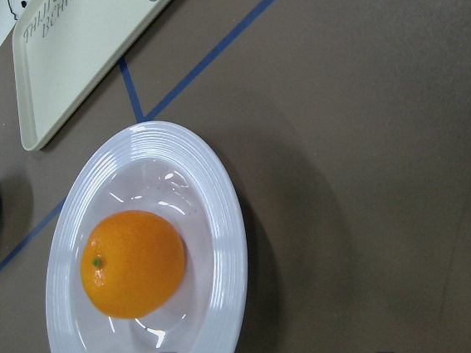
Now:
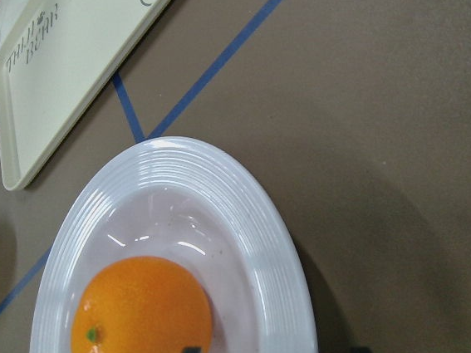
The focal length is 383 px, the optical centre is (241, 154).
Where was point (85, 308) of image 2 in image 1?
[92, 244]
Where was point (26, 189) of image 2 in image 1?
[41, 150]
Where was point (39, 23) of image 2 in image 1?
[55, 0]
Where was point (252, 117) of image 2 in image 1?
[227, 108]
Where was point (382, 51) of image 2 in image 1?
[324, 67]
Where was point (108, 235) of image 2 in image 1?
[110, 193]
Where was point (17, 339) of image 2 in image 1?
[33, 272]
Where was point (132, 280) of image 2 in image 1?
[127, 226]
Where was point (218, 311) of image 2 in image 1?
[190, 254]
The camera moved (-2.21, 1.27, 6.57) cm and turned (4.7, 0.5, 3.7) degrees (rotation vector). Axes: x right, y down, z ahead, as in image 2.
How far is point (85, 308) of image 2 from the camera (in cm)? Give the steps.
Match in image 1: (92, 244)
Lens distortion: small
Corrected for the turn = (92, 244) rotated by (-4.7, -0.5, -3.7) degrees = (92, 288)
Parallax in y = 288 − 308 = -20 px
Pixels from centre = 288 − 154 = 134 px
Depth = (focal length × move down − pixels from centre × move ahead) / parallax = (383 × 1.27 − 134 × 6.57) / (-20) = (486.41 − 880.38) / (-20) = -393.97 / (-20) = 19.7 cm
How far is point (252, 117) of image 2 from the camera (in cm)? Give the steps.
Match in image 1: (227, 108)
Lens distortion: small
Corrected for the turn = (227, 108) rotated by (-4.7, -0.5, -3.7) degrees = (222, 141)
Parallax in x = 222 − 252 = -30 px
Pixels from centre = 222 − 241 = -19 px
Depth = (focal length × move right − pixels from centre × move ahead) / parallax = (383 × (-2.21) − (-19) × 6.57) / (-30) = (-846.43 − (-124.83)) / (-30) = -721.6 / (-30) = 24.1 cm
